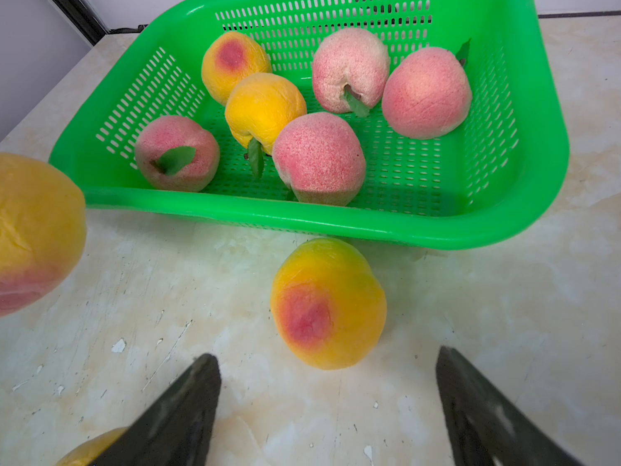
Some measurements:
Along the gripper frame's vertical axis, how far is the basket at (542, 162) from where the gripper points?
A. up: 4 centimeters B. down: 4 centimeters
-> A
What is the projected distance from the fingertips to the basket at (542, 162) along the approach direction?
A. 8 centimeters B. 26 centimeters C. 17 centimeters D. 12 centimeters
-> A
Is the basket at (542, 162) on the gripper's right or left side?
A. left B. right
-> B
